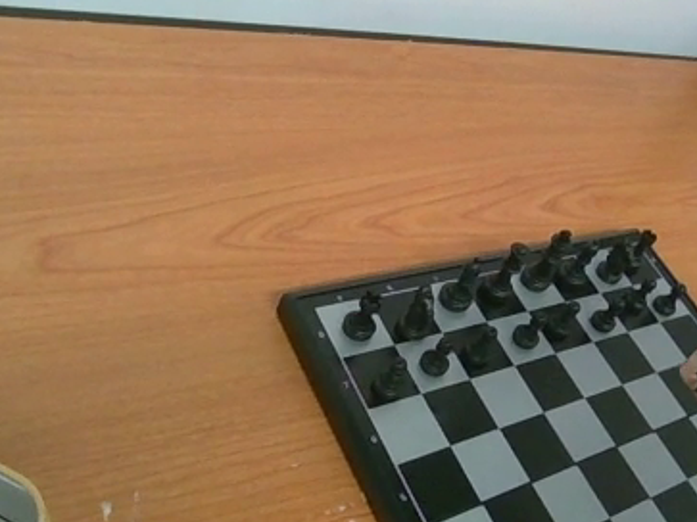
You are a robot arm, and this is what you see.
<question>Does pixel (x=191, y=331) appear closer to the camera than pixel (x=4, y=106) in this picture?</question>
<answer>yes</answer>
<question>Given pixel (x=649, y=81) and pixel (x=388, y=288), return the one farther from the camera.</question>
<answer>pixel (x=649, y=81)</answer>
<question>From where the camera sits, does pixel (x=312, y=311) lie nearer than pixel (x=143, y=505)?</question>
<answer>no</answer>
<question>Estimate the distance between the camera and pixel (x=484, y=334).</question>
<answer>0.394 m</answer>
<question>How much distance lies between pixel (x=4, y=106) and pixel (x=312, y=311), point to point?</question>
<answer>0.217 m</answer>
<question>Find the real distance, not the image one, between pixel (x=191, y=331) and pixel (x=649, y=81).</question>
<answer>0.545 m</answer>
